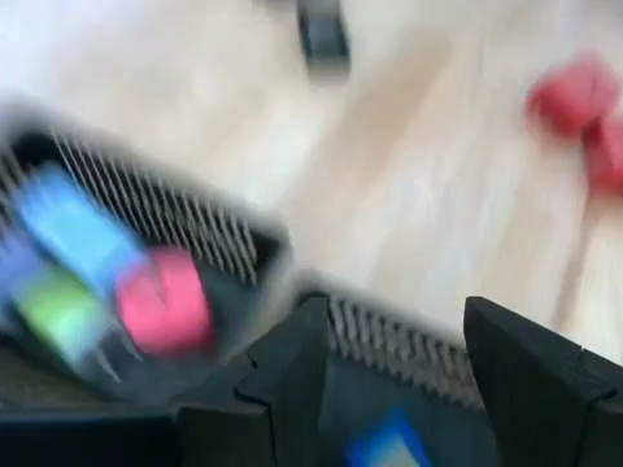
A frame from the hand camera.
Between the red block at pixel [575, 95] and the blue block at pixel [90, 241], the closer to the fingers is the blue block.
